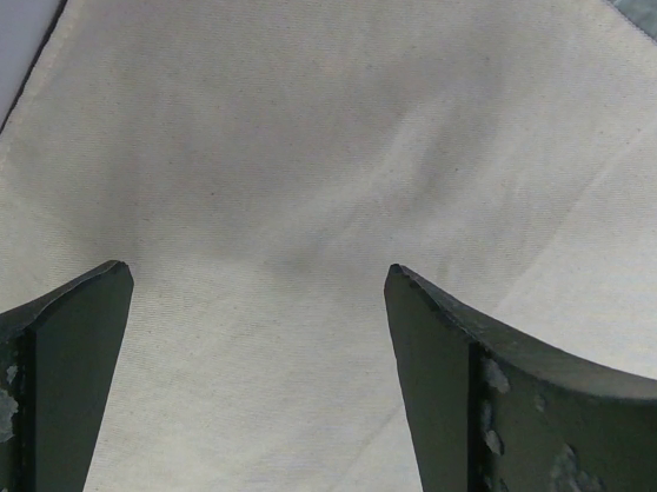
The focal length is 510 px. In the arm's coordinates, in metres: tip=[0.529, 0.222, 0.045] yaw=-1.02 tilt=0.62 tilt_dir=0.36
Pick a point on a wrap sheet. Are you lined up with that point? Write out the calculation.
Wrap sheet: at (331, 102)
Spot straight below the gripper: (248, 242)
Error right in the picture ≈ 0.027 m
Error up in the picture ≈ 0.047 m
Picture right, in the arm's axes = (cos(yaw), sin(yaw)) = (cos(-1.02), sin(-1.02)) = (0.523, -0.852)
Picture up, in the arm's axes = (-sin(yaw), cos(yaw)) = (0.852, 0.523)
Move = error right × picture right + error up × picture up = 0.027 × (0.523, -0.852) + 0.047 × (0.852, 0.523) = (0.054, 0.002) m
New position = tip + move = (0.529, 0.222) + (0.054, 0.002) = (0.583, 0.224) m
Length of the move = √(0.054² + 0.002²) = 0.054 m
Lined up (within 0.02 m)? 0.054 ≥ 0.02, so no
